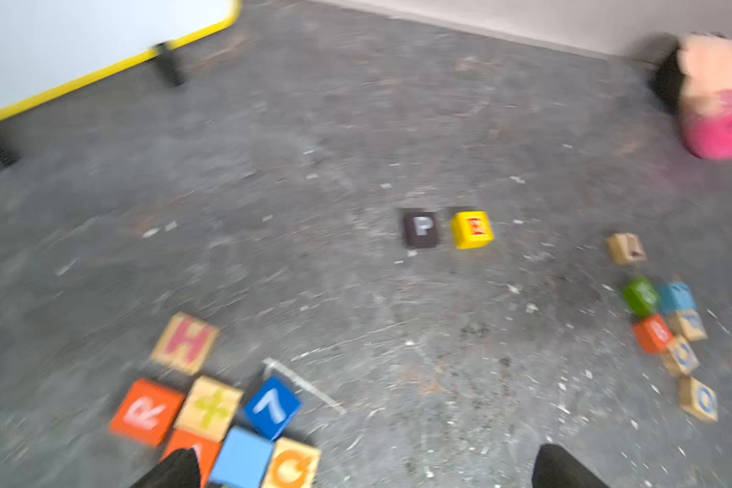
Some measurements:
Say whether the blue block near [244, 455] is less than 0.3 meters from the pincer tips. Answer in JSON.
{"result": true}
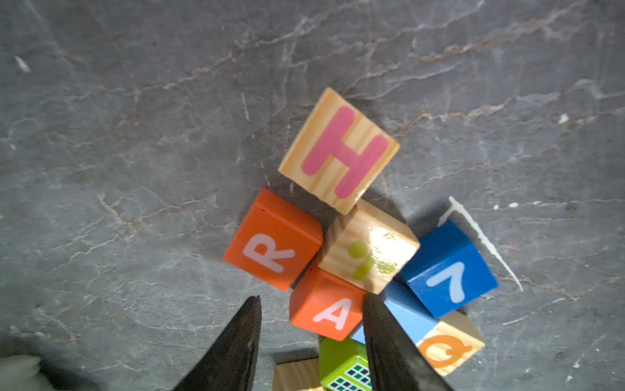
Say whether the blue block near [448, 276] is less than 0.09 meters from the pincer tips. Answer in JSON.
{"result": true}
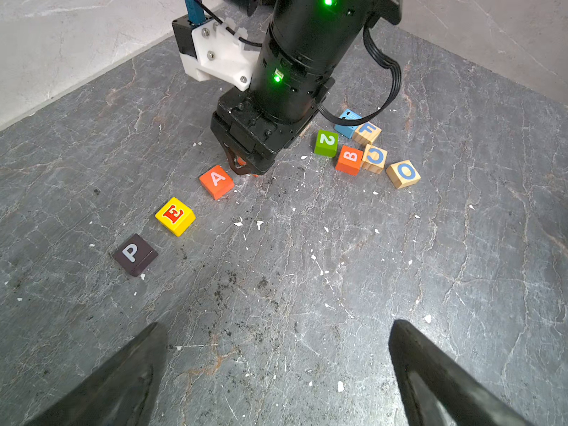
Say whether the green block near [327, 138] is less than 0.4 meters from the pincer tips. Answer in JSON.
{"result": true}
